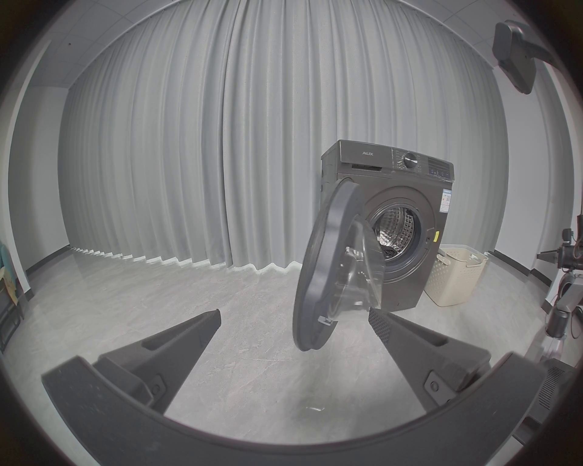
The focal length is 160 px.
depth to the surface at (261,225) (inches) = 45.7
the surface at (286,216) distance from viewpoint (inches) = 44.9
the surface at (243,251) z-depth (inches) = 48.5
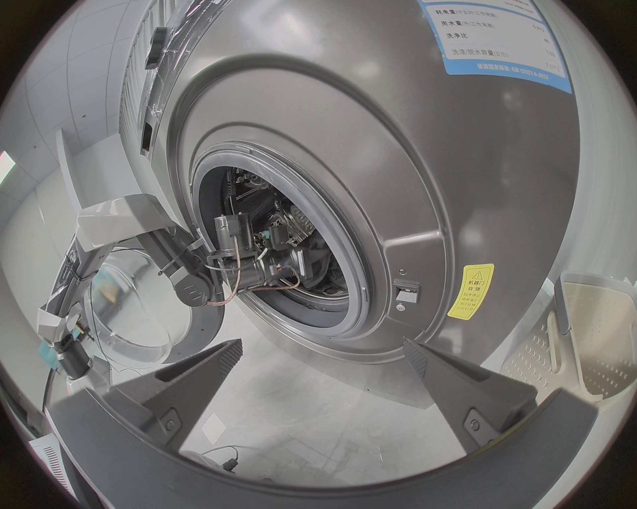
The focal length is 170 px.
depth to the surface at (273,112) (inches) = 3.8
the surface at (341,296) distance from viewpoint (inches) = 12.8
the surface at (328,283) z-depth (inches) = 14.4
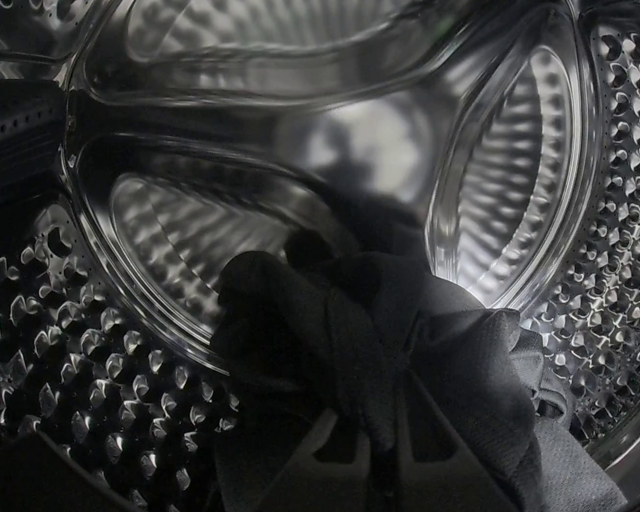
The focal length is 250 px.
depth to the surface at (601,148) (inches) = 5.1
the surface at (547,53) distance from viewpoint (inches) = 4.3
the surface at (596,139) z-depth (inches) = 5.1
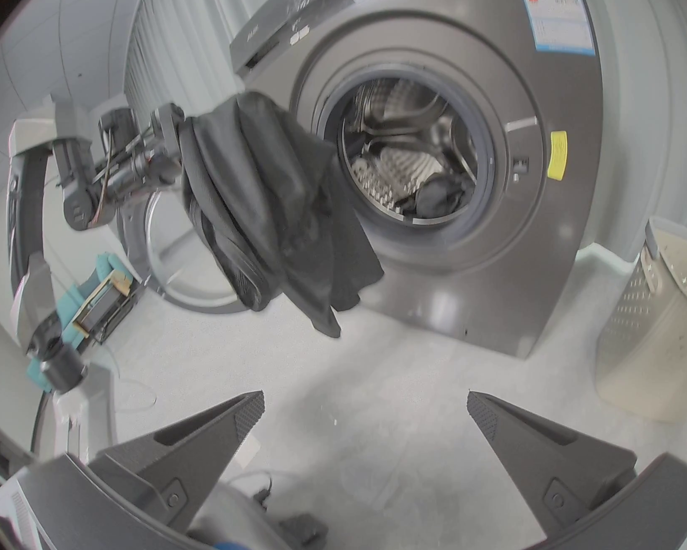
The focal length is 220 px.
depth to the surface at (264,169) (inches) = 8.3
the surface at (432,257) distance from viewpoint (inches) = 15.8
the surface at (298,102) z-depth (inches) = 13.5
